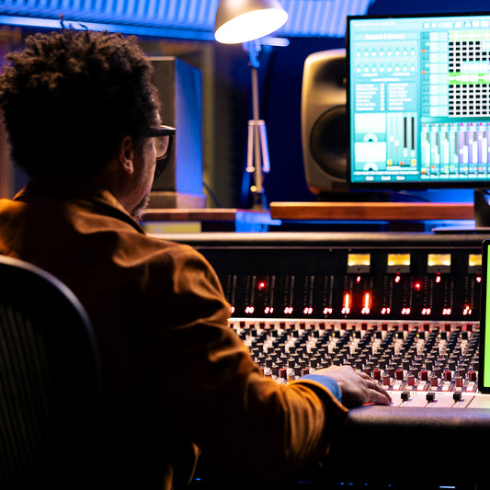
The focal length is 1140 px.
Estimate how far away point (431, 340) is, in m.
1.860
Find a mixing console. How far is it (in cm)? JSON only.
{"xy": [374, 354], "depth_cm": 179.7}
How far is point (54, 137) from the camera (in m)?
1.501
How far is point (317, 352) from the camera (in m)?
1.810
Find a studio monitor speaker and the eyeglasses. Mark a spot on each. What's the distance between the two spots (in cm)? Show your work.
Studio monitor speaker: at (187, 135), depth ≈ 274.2 cm
Eyeglasses: at (162, 144), depth ≈ 171.0 cm
Difference in the image plane ≈ 11.4 cm
Depth difference = 274.2 − 171.0 = 103.2 cm
Distance = √(difference in the image plane² + depth difference²) = √(11.4² + 103.2²) = 103.8 cm
